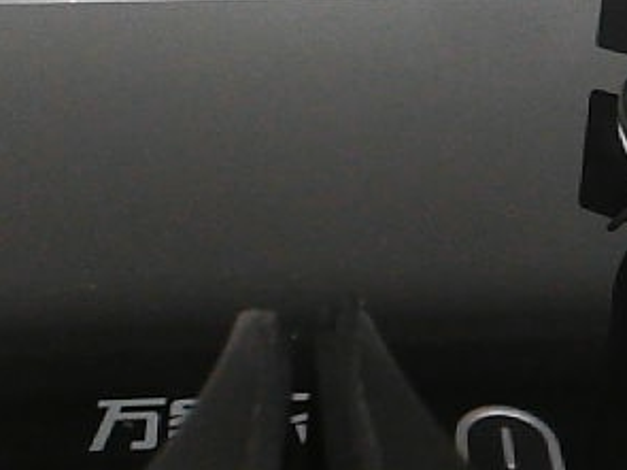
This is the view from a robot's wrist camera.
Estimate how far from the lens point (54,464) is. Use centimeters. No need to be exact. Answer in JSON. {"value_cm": 23}
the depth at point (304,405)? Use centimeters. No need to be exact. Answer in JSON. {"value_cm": 12}
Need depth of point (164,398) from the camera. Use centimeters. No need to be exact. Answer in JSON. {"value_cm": 24}
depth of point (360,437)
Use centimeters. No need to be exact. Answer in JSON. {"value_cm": 9}
